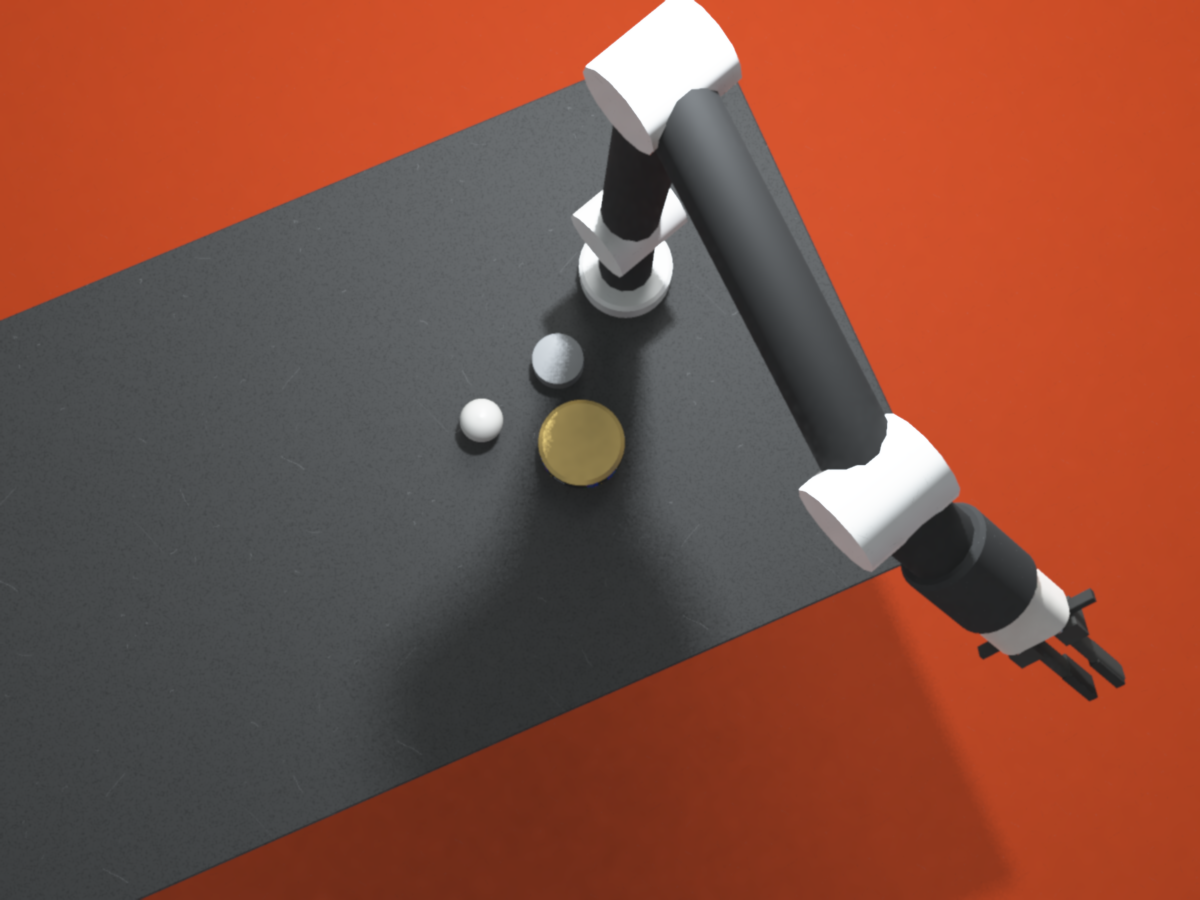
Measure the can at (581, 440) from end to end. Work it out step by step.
True span ≈ 8.7 cm
Edge pixels: (581, 400), (581, 488)
Apparent span = 488 - 400 = 88 px
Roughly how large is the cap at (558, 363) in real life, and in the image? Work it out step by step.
True span ≈ 5.4 cm
Edge pixels: (558, 334), (558, 388)
Apparent span = 388 - 334 = 54 px
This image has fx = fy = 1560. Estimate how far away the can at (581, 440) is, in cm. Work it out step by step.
Depth = focal length · true span / apparent span = 1560 · 8.7 / 88 = 154.2 cm
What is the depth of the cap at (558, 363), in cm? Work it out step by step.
Depth = focal length · true span / apparent span = 1560 · 5.4 / 54 = 156.0 cm
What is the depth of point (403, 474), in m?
1.56
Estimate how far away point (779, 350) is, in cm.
100.9
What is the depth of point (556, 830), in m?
2.32
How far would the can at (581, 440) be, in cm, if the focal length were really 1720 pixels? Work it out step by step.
Depth = focal length · true span / apparent span = 1720 · 8.7 / 88 = 170.0 cm
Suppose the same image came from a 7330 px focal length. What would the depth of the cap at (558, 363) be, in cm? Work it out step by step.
Depth = focal length · true span / apparent span = 7330 · 5.4 / 54 = 733.0 cm
